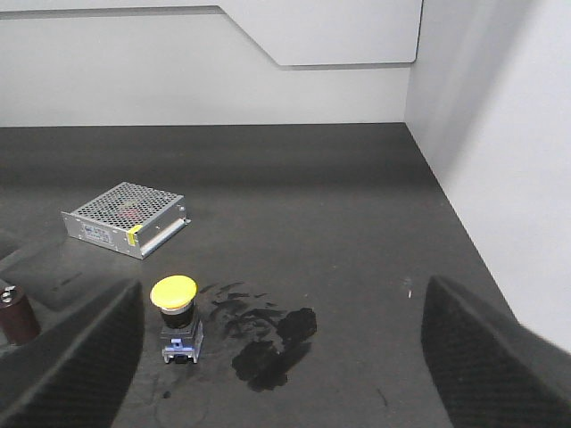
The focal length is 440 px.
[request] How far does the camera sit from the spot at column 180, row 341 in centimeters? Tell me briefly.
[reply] About 39.0 cm from the camera.
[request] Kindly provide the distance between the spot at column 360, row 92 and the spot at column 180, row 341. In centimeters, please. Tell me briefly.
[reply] Around 66.9 cm.
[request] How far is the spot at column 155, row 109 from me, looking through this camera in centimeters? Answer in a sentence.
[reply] I'd say 94.4 cm.
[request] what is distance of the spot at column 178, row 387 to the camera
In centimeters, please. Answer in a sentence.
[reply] The depth is 38.4 cm.
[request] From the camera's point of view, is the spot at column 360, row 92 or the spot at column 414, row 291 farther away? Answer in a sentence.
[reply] The spot at column 360, row 92 is more distant.
